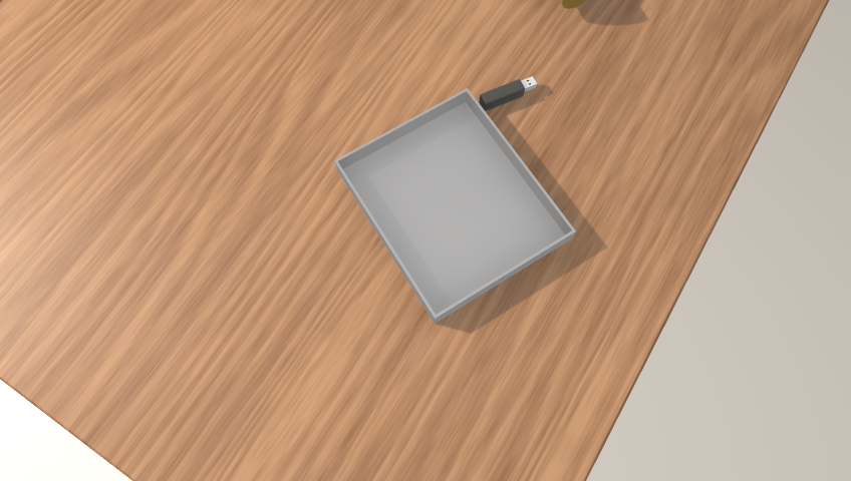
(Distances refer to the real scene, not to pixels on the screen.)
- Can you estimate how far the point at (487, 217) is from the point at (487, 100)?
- 3.8 inches.
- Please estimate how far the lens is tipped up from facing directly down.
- 20°.
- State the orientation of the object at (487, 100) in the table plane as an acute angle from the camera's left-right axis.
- 24°.
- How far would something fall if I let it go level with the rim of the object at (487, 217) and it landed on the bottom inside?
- 0.6 inches.
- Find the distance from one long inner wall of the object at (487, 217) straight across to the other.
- 4.6 inches.
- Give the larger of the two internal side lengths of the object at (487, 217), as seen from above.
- 5.5 inches.
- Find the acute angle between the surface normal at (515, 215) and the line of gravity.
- 0°.
